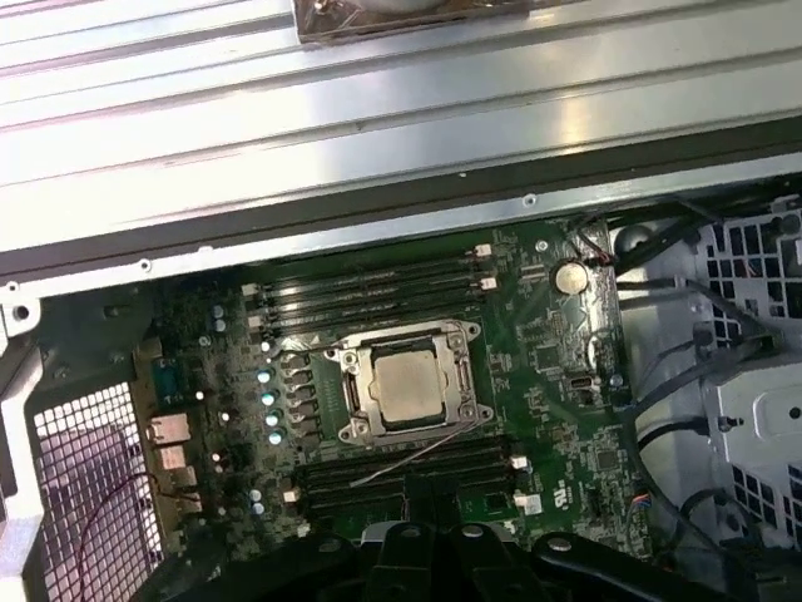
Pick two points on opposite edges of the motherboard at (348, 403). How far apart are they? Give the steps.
Actual size ≈ 30.0 cm
Endpoints: (151, 418), (626, 382)
Apparent size = √((626 - 151)² + (418 - 382)²) = 476 px
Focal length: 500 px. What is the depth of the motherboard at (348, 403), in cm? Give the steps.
Distance from the camera = focal length × actual size / apparent size = 500 × 30.0 / 476 = 31.5 cm
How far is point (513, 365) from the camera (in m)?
0.324
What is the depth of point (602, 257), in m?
0.304
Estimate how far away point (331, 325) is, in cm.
32.4
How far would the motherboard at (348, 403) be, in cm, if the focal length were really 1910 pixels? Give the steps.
Distance from the camera = focal length × actual size / apparent size = 1910 × 30.0 / 476 = 120.4 cm
